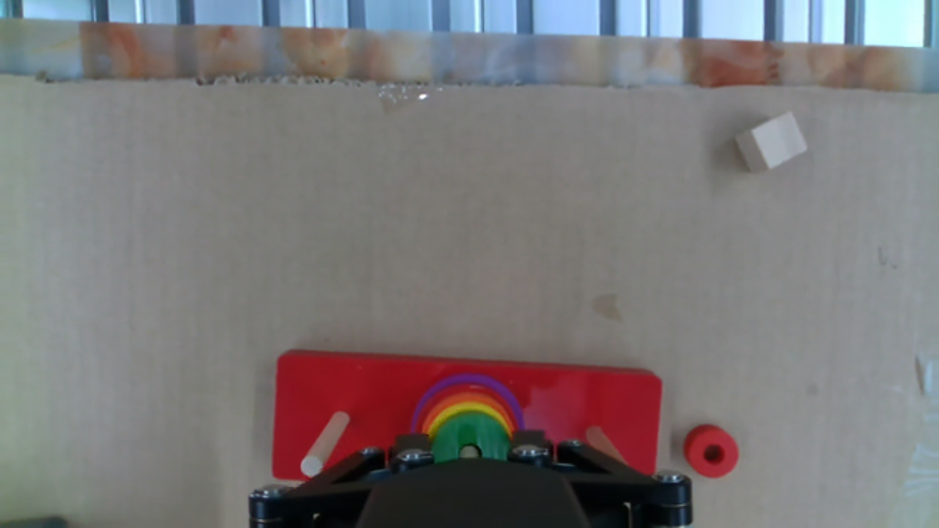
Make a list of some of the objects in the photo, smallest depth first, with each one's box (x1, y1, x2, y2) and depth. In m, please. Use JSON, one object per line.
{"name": "red ring", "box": [420, 392, 515, 436], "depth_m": 0.258}
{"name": "purple ring", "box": [411, 374, 524, 433], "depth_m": 0.277}
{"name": "red wooden peg board", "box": [273, 351, 662, 480], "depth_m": 0.294}
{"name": "wooden cube", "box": [737, 113, 807, 172], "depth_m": 0.298}
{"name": "red ring", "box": [684, 425, 739, 478], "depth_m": 0.326}

